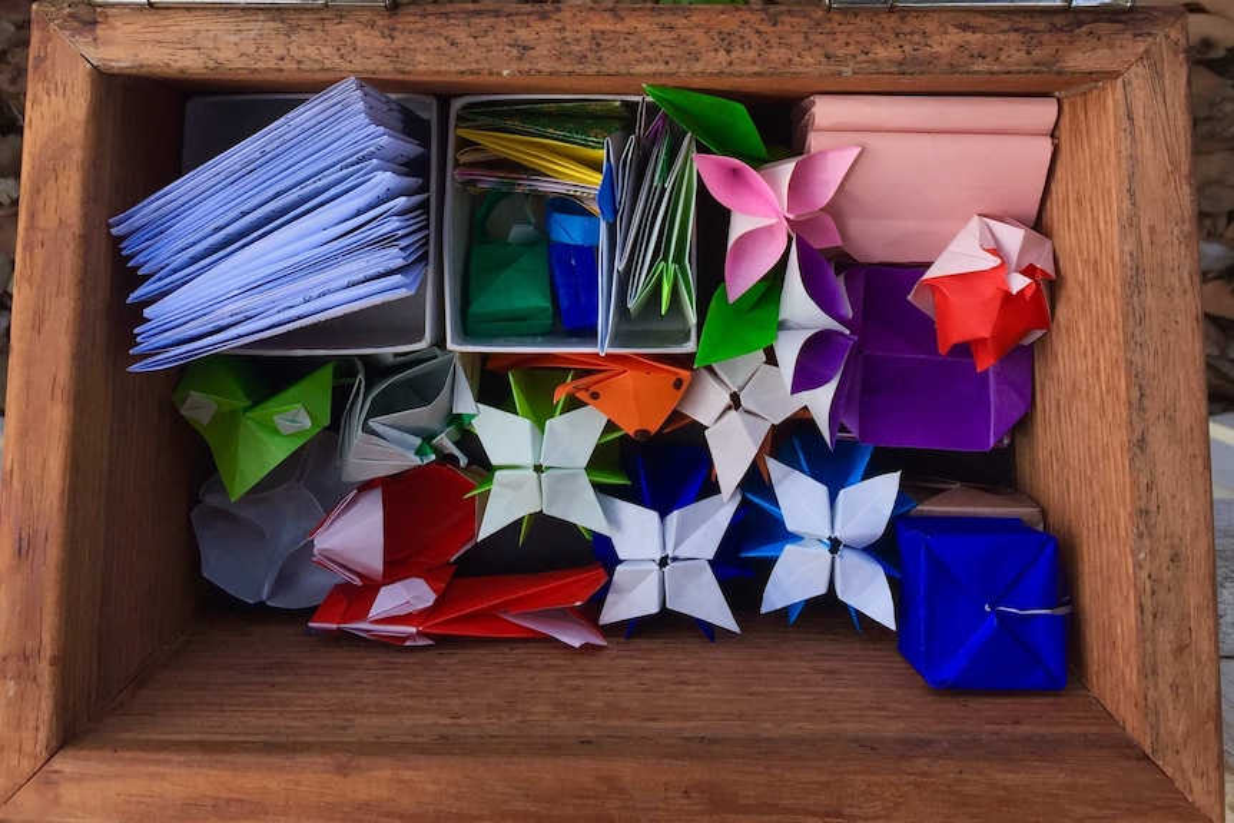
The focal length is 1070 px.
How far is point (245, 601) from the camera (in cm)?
27.1
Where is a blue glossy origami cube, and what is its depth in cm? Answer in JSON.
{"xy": [981, 603], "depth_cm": 23.2}
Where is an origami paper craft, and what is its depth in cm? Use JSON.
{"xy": [470, 607], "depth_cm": 25.1}
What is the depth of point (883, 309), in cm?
24.8
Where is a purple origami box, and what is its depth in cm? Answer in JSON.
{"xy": [922, 374], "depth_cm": 24.8}
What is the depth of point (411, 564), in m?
0.261
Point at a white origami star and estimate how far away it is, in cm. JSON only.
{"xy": [832, 543], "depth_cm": 24.6}
